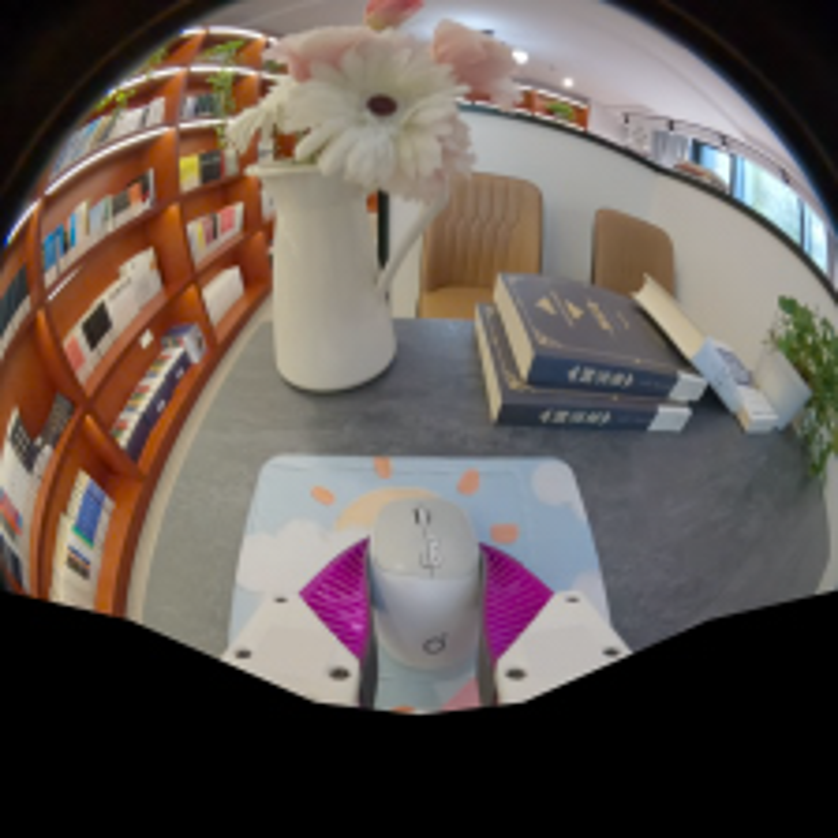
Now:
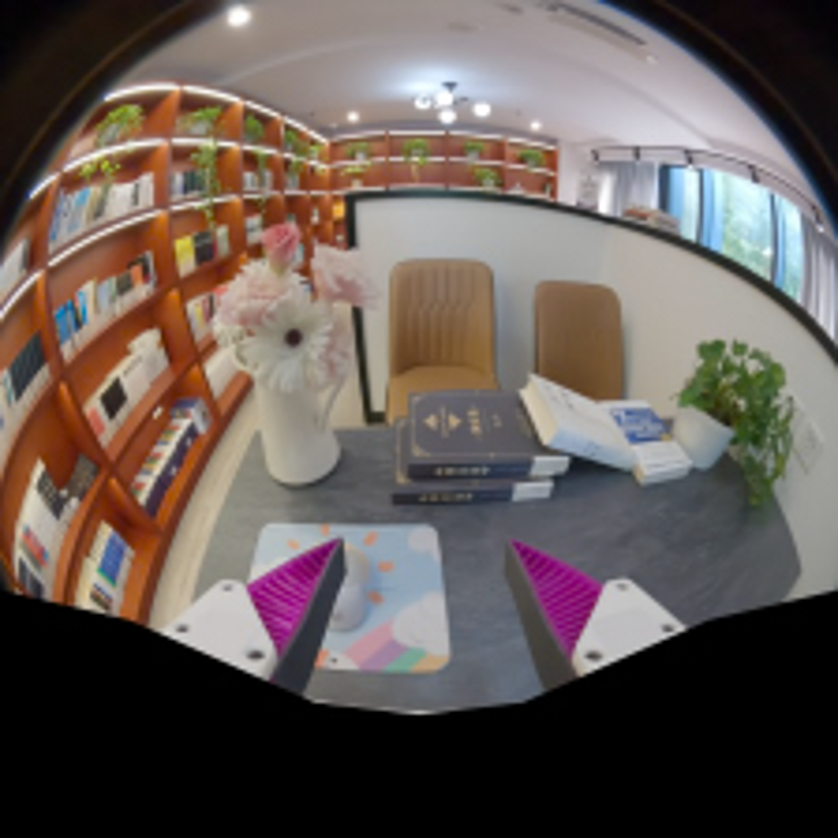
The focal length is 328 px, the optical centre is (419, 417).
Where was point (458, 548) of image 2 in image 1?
[604, 496]
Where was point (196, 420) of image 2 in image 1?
[189, 349]
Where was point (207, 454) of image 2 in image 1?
[200, 387]
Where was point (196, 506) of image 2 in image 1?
[184, 446]
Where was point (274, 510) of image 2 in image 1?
[287, 433]
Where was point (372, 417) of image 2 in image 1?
hidden
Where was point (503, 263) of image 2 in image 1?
[551, 189]
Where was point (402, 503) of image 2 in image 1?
[509, 423]
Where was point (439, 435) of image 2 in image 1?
[564, 323]
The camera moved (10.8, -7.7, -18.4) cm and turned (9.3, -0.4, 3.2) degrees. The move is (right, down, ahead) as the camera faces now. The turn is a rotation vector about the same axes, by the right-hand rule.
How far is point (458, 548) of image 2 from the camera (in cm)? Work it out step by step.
Match in image 1: (604, 496)
Lens distortion: too large to triangulate
Depth ≈ 40.4 cm
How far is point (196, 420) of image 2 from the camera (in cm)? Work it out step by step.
Match in image 1: (189, 349)
Lens distortion: too large to triangulate
Depth ≈ 153.9 cm
